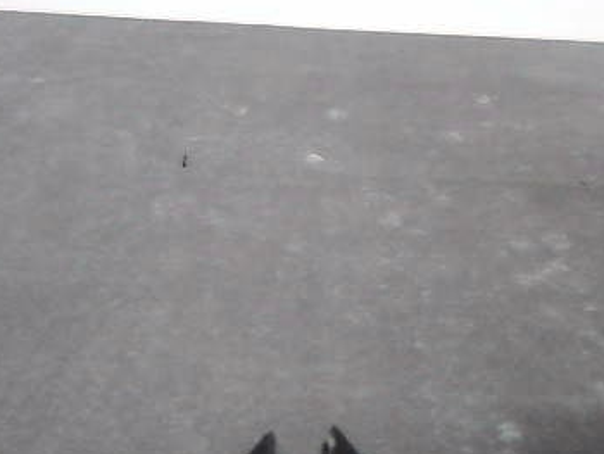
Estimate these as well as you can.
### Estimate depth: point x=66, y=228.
Roughly 39.2 centimetres from the viewpoint.

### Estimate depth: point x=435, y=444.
Roughly 27.7 centimetres from the viewpoint.

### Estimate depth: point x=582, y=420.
Roughly 29.2 centimetres from the viewpoint.

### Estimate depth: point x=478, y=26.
Roughly 71.9 centimetres from the viewpoint.

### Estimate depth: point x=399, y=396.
Roughly 29.8 centimetres from the viewpoint.

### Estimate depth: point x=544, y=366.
Roughly 31.8 centimetres from the viewpoint.

